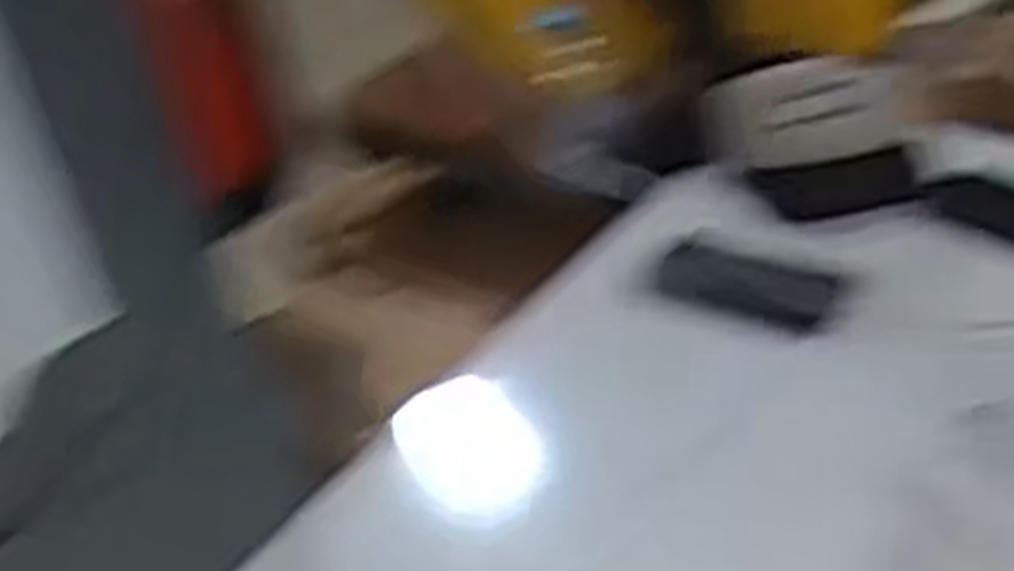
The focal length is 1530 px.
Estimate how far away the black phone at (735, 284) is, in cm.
119.7
